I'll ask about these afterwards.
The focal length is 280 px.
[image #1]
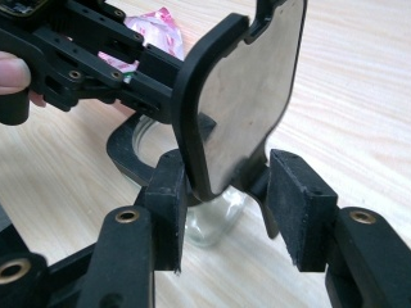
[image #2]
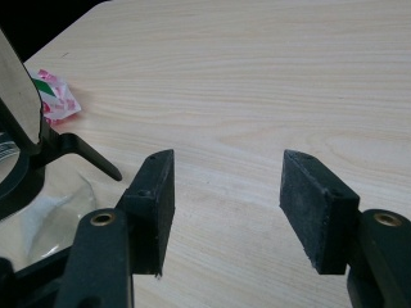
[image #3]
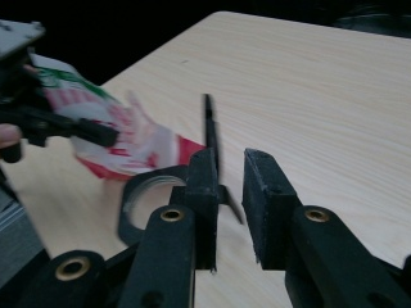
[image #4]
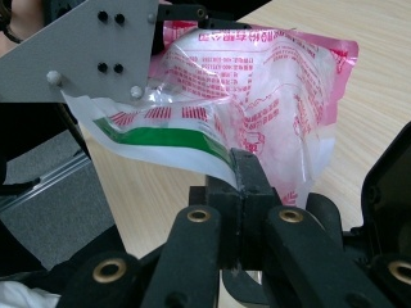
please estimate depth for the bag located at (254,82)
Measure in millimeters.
173

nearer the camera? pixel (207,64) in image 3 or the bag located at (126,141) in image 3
bag located at (126,141) in image 3

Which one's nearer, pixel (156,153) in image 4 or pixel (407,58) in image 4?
pixel (156,153) in image 4

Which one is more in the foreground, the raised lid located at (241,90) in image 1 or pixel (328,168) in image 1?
raised lid located at (241,90) in image 1

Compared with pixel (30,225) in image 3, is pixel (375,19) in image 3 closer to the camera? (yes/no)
no

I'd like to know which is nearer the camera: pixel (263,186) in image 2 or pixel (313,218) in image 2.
pixel (313,218) in image 2

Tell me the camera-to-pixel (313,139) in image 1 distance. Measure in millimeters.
250

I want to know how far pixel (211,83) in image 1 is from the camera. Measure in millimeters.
75

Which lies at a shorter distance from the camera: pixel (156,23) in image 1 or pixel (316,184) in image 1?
pixel (316,184) in image 1

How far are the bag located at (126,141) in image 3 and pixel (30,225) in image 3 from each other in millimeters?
1178

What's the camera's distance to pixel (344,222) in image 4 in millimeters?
252

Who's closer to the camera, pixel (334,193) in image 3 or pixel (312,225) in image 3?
pixel (312,225) in image 3

